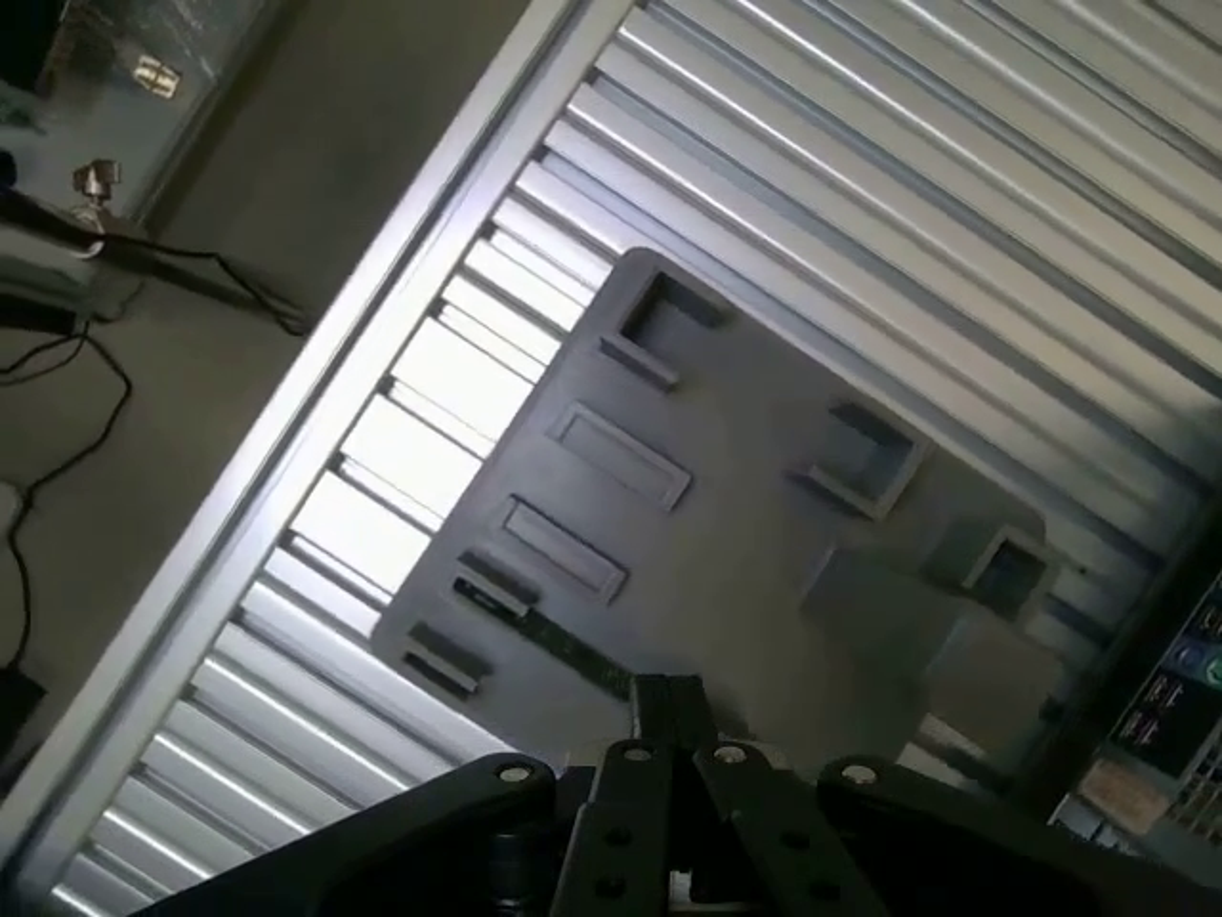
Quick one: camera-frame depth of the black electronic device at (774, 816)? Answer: roughly 89 millimetres
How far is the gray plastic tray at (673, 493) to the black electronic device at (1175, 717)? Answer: roughly 212 millimetres
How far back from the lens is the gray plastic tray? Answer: roughly 308 millimetres
